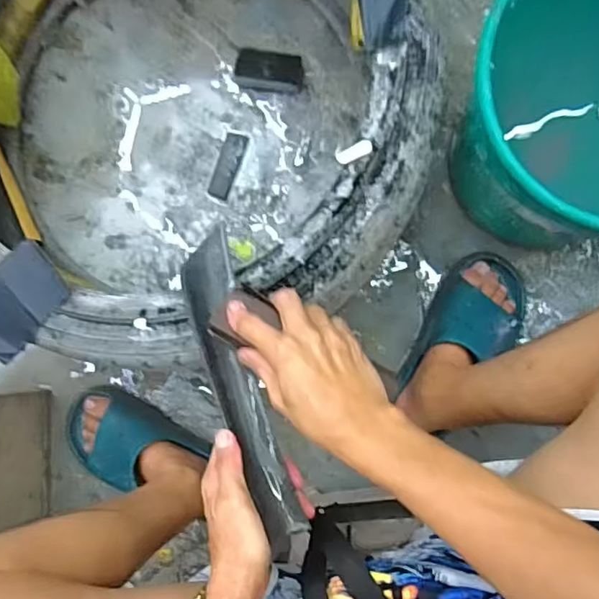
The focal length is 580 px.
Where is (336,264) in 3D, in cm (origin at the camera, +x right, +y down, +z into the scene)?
(3.6, -2.9, 55.2)

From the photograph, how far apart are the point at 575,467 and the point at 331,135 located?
21.00 inches

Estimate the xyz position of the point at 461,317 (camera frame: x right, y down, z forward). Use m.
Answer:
(0.197, 0.026, 0.699)

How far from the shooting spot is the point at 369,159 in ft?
1.83

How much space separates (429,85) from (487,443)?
447mm

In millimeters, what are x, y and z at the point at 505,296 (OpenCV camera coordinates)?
(261, 1, 730)

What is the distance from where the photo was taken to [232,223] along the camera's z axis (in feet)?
2.58

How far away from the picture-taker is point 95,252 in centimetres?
79.3

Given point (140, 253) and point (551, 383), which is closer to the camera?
point (551, 383)

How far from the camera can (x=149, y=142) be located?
0.80m

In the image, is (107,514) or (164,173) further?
(164,173)

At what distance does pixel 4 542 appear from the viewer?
0.42 meters

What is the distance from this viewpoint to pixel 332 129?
31.10 inches

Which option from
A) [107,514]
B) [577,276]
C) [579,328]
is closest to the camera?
[579,328]

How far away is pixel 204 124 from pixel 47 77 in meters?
0.22

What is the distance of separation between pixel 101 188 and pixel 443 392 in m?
0.52

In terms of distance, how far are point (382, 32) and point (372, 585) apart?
48.5cm

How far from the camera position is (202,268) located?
51.7 cm

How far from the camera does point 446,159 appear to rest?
0.77 meters

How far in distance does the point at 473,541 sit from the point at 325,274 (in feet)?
0.92

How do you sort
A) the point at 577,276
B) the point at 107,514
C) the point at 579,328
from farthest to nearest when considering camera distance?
the point at 577,276 → the point at 107,514 → the point at 579,328

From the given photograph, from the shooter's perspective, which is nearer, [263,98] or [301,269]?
[301,269]

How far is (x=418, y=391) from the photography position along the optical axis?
0.66 metres
